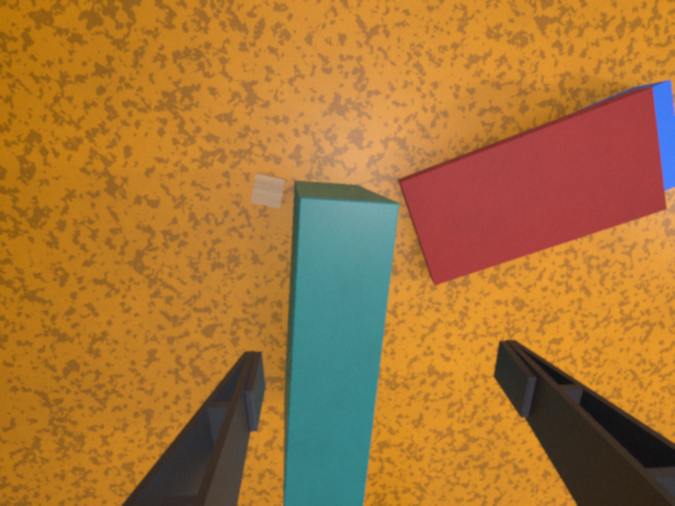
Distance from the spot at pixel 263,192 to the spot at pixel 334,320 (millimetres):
123
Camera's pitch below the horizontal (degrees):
73
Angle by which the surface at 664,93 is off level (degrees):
0
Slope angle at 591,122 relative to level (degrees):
10
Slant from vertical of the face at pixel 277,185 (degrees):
90
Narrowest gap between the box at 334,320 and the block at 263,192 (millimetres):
8
